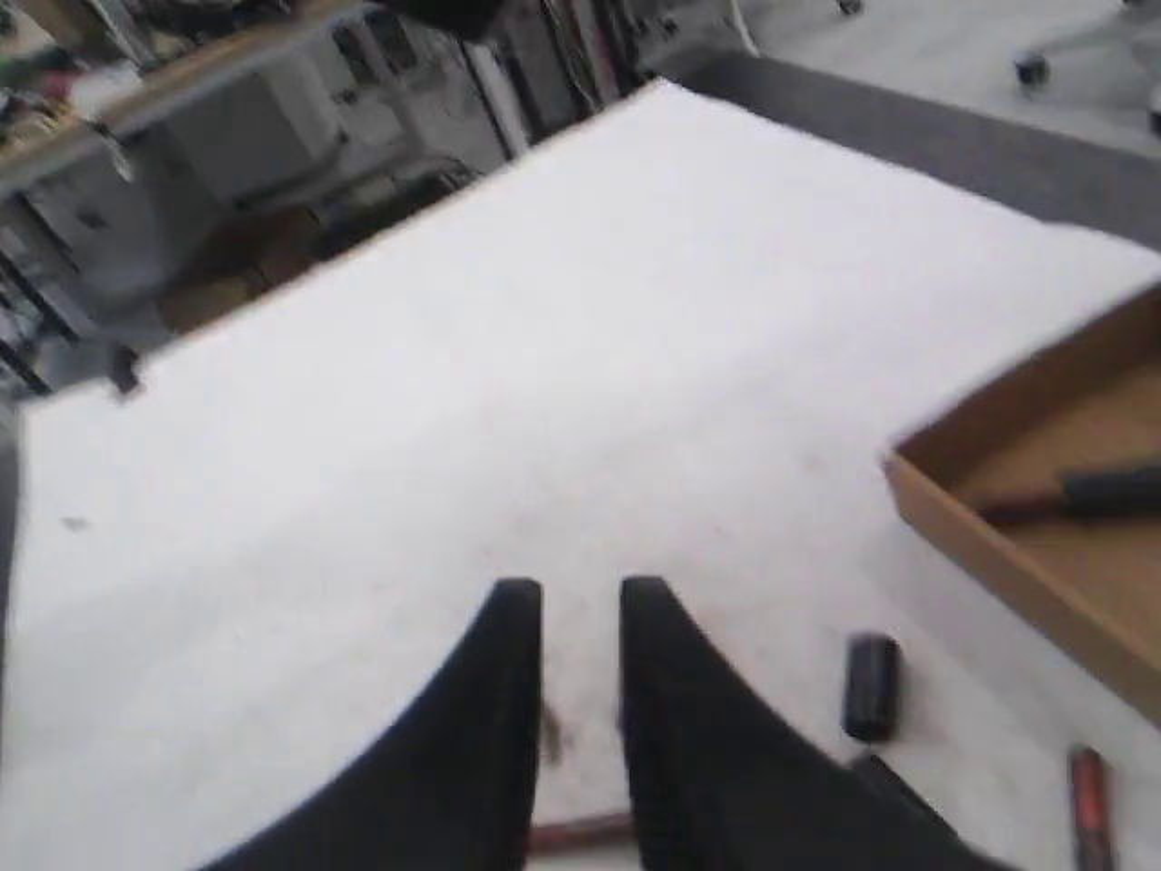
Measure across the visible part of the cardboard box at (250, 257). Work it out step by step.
Physical span ≈ 42.3 cm
Edge pixels: (159, 307), (317, 221)
Apparent span = sqrt((317 - 159)^2 + (307 - 221)^2) = 180 px
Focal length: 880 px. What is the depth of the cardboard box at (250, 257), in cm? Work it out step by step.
Distance = focal length * physical span / apparent span = 880 * 42.3 / 180 = 206.8 cm
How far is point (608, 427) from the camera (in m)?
0.469
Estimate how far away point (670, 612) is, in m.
0.104
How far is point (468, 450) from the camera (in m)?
0.494
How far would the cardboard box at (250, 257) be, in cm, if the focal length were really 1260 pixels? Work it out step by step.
Distance = focal length * physical span / apparent span = 1260 * 42.3 / 180 = 296.1 cm
